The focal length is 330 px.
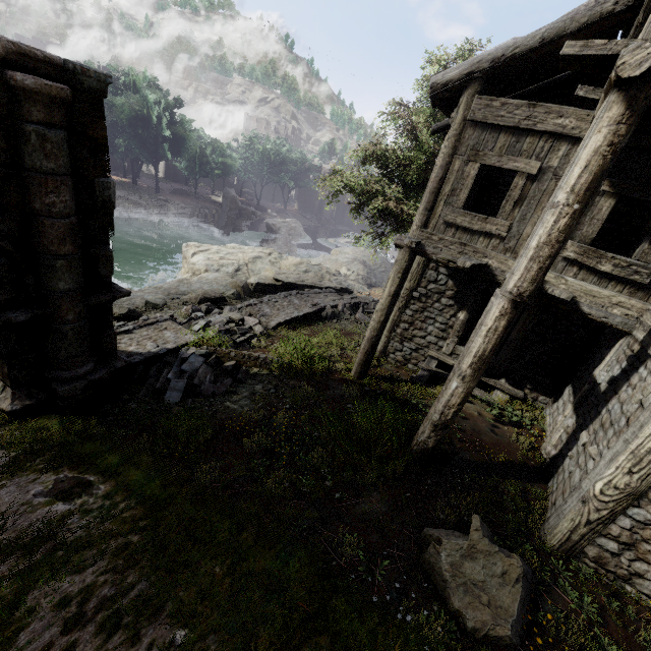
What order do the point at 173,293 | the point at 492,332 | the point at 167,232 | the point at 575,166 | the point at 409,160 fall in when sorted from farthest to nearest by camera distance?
the point at 167,232, the point at 409,160, the point at 173,293, the point at 492,332, the point at 575,166

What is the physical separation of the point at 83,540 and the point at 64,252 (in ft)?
14.2

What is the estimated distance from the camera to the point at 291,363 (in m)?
9.59

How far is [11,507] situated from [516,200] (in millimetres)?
9420

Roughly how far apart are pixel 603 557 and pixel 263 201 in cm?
7264

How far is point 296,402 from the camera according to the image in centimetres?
782

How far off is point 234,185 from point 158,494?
2938 inches

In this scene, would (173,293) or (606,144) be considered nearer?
(606,144)

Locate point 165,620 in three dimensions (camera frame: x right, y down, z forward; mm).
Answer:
(-1604, 2959, 3260)

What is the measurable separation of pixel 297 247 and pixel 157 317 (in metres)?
39.0

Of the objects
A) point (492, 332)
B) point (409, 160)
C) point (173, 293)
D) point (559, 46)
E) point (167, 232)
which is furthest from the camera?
point (167, 232)

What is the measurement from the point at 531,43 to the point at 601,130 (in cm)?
333

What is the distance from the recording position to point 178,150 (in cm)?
4100

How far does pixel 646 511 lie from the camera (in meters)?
4.20

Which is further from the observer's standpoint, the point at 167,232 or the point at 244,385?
the point at 167,232

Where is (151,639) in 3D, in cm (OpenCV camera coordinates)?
(-167, 301, 312)

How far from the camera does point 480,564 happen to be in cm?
416

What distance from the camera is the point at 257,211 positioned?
56.3 m

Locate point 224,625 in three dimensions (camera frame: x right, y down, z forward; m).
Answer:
(-1.00, 2.97, 3.23)

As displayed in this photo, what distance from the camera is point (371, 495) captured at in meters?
5.32

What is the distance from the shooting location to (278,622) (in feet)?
11.2

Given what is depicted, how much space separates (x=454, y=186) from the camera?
278 inches
